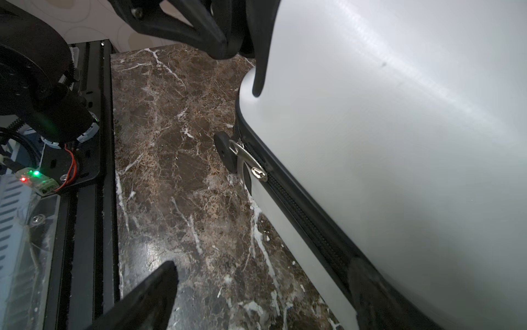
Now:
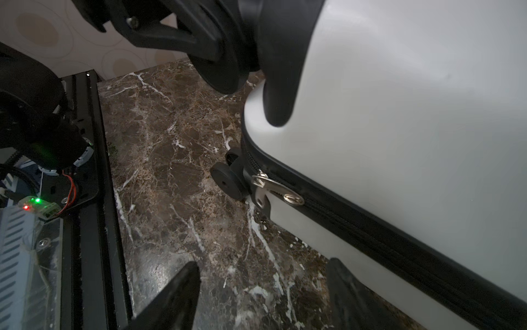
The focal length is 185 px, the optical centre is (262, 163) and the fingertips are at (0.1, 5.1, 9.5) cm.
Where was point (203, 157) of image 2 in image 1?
[211, 151]
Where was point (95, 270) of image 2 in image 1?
[87, 256]
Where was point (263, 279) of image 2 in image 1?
[260, 295]
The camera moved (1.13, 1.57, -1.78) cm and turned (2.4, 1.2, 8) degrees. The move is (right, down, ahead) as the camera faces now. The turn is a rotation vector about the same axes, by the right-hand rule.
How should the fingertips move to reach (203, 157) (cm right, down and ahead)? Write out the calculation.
Same point in image 1: (211, 151)
Lens distortion: small
With the camera's turn undone = (211, 151) rotated by (-2.4, -1.2, -8) degrees = (206, 166)
Shift in y = 166 - 157 = 9 px, too small to triangulate
Estimated depth ≈ 31.2 cm
Right of the camera = (x - centre x) · depth / focal length = (203 - 262) · 31.2 / 185 = -10.0 cm
Down from the camera = (y - centre y) · depth / focal length = (157 - 163) · 31.2 / 185 = -1.0 cm
From the fingertips = (right, down, depth) - fingertips = (-10.0, -1.0, 31.2) - (0.1, 5.1, 9.5) = (-10.1, -6.1, 21.7) cm
Would closing now pinch that exact spot? no
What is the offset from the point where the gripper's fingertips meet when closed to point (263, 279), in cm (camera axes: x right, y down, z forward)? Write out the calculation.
Same point in image 1: (260, 295)
Lens distortion: small
With the camera's turn undone = (260, 295) rotated by (-2.4, -1.2, -8) degrees = (276, 306)
Shift in y = 306 - 279 = 27 px
Pixels from centre = 306 - 163 = 143 px
Depth = (focal length · move down - pixels from centre · move ahead) / shift = (185 · 1.57 - 143 · (-1.78)) / 27 = (290.45 - (-254.54)) / 27 = 544.99 / 27 = 20.2 cm
Right of the camera ≈ 0.1 cm
Down from the camera ≈ 11.8 cm
From the fingertips = (right, down, depth) - fingertips = (0.1, 11.8, 20.2) - (0.1, 5.1, 9.5) = (0.0, 6.7, 10.7) cm
Would closing now pinch that exact spot? no
